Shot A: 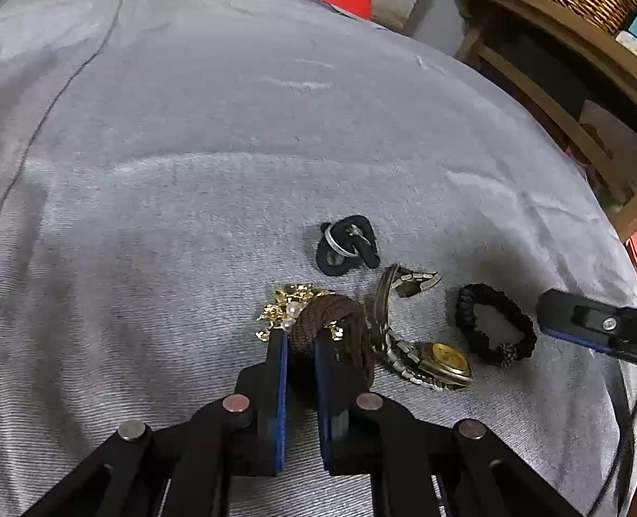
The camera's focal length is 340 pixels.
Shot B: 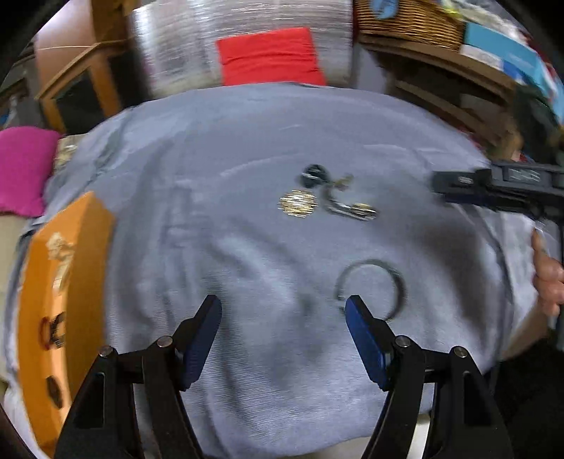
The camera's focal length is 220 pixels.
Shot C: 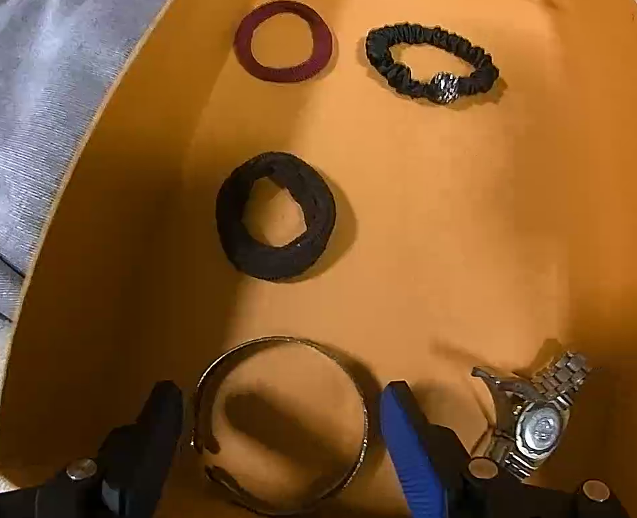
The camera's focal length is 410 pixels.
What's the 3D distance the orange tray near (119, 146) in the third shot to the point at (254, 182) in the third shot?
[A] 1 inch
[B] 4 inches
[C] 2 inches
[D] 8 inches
C
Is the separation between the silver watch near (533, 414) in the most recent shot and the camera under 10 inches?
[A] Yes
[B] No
A
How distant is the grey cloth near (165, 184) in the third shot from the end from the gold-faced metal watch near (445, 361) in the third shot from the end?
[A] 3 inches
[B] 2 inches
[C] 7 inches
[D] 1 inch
C
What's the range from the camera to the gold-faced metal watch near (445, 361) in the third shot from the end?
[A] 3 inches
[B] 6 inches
B
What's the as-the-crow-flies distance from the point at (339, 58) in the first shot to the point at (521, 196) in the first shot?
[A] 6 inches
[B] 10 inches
B
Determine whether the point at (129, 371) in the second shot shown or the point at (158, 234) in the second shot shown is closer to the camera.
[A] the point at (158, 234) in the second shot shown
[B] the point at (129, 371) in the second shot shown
B
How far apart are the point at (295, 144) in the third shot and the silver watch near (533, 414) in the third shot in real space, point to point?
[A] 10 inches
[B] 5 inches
B
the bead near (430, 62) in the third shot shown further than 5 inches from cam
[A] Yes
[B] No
A
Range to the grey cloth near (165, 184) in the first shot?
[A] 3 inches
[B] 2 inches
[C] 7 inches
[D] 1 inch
C
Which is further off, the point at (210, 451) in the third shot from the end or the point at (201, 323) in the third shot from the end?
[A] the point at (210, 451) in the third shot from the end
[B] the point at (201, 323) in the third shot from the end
B
